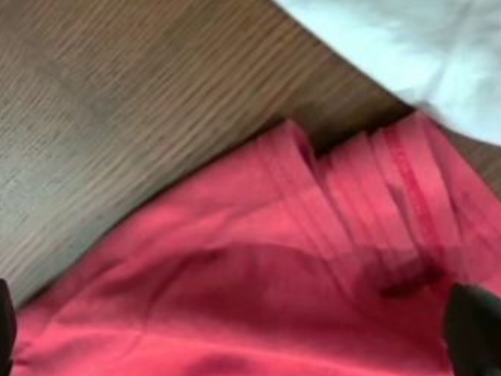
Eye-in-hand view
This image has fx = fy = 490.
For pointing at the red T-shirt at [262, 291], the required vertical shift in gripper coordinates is down.
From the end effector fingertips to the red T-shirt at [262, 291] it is 11.7 cm.
